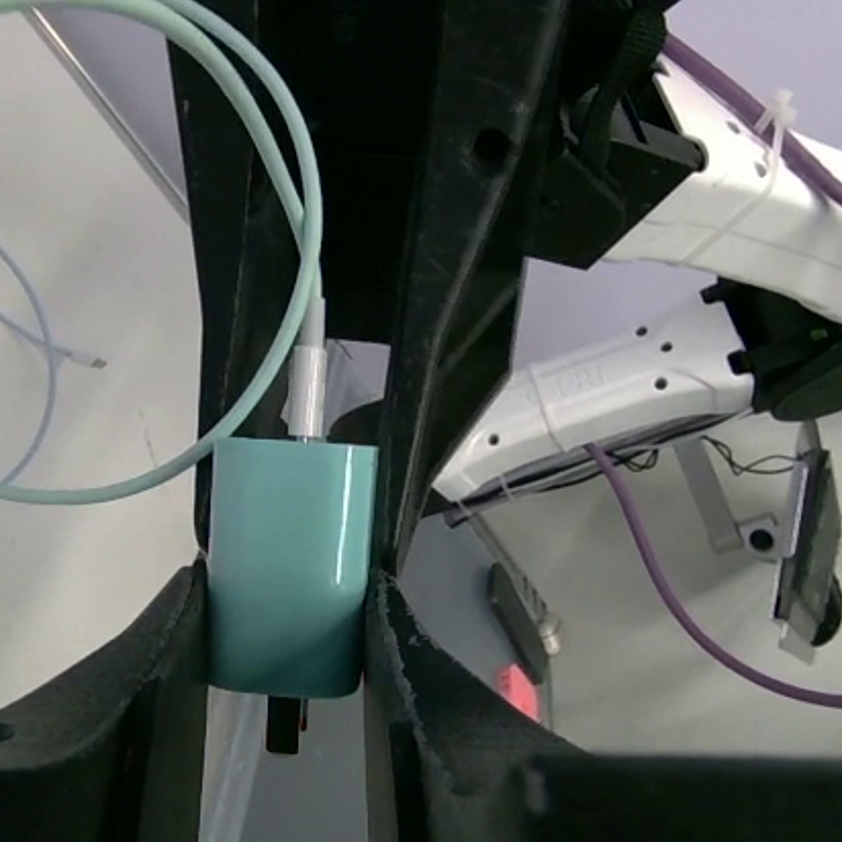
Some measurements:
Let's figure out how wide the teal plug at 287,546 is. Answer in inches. 1.0 inches.
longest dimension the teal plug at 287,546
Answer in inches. 1.6 inches.
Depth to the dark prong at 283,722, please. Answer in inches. 5.3 inches.
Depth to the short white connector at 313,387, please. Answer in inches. 5.5 inches.
